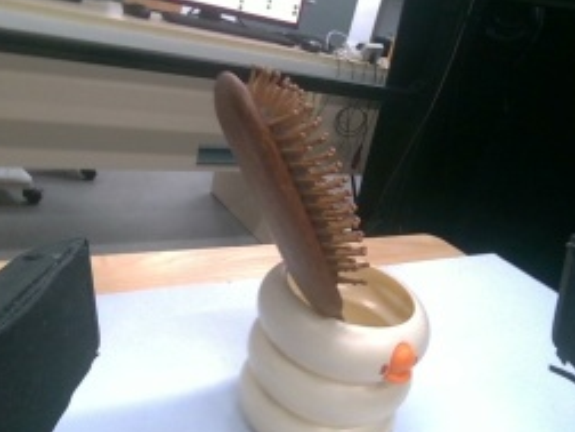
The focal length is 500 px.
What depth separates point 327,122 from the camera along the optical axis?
1.765 m

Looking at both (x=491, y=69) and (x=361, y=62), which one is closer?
(x=491, y=69)

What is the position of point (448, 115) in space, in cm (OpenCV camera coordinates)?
(47.8, -29.8, 149.3)

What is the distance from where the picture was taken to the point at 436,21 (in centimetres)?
140.7

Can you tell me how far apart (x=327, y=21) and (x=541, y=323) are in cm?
361.9

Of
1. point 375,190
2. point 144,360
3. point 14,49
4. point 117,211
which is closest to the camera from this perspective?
point 144,360

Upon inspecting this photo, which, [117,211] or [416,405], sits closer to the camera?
[416,405]

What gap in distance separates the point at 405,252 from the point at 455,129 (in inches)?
39.09

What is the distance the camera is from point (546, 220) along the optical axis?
1405 millimetres

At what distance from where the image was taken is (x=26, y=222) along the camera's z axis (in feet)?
5.500

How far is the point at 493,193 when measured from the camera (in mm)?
1553

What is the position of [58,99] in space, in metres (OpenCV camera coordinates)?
(-0.605, -0.307, 1.290)

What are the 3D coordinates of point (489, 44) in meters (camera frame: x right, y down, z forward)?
(0.586, -0.497, 1.461)

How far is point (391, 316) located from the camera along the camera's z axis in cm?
30.6

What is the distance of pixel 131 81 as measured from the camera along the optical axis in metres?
1.360

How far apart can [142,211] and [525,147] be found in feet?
4.530

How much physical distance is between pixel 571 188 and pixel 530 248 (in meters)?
0.202

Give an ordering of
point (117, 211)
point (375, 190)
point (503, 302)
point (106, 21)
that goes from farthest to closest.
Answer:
point (117, 211)
point (375, 190)
point (106, 21)
point (503, 302)

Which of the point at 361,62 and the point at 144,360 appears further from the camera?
the point at 361,62

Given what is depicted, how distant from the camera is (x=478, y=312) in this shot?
51.3cm

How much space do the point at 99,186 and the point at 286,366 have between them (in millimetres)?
2001

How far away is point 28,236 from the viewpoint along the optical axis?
161.0cm

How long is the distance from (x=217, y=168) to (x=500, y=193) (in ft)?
2.932
